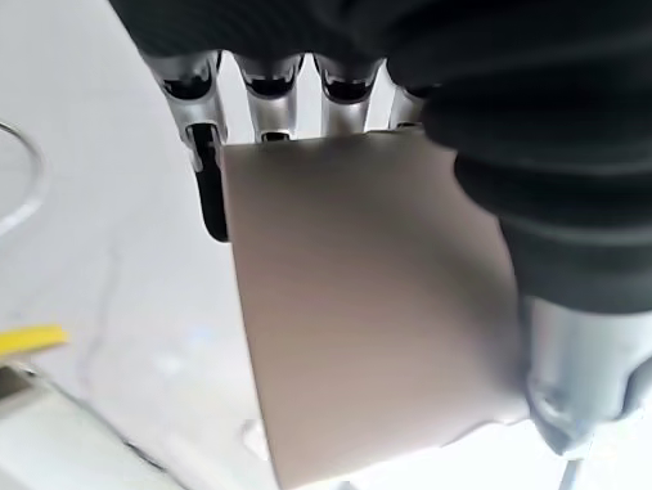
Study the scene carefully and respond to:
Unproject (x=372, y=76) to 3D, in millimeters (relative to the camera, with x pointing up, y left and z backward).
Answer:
(46, -13, -113)

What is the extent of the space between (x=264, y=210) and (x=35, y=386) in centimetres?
82.3

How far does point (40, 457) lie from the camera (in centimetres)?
45.6

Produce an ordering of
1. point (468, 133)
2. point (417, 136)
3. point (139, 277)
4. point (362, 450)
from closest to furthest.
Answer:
point (468, 133)
point (362, 450)
point (417, 136)
point (139, 277)

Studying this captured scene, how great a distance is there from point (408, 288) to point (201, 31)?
0.07 m

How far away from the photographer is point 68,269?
35.28 inches

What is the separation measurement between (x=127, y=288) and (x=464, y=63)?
3.315 feet

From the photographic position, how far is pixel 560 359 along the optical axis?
80 millimetres

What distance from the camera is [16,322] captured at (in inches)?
32.92

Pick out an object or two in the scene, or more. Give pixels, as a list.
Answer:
- cup (355, 313)

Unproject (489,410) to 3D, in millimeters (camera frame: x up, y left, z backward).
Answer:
(-39, -38, -93)

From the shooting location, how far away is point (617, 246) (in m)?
0.06

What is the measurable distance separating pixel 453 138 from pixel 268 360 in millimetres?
59

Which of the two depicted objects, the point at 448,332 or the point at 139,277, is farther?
the point at 139,277

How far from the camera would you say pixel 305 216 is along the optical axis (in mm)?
97

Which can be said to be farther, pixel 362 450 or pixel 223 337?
pixel 223 337

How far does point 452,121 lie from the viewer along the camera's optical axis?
6.2 centimetres

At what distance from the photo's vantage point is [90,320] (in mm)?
894
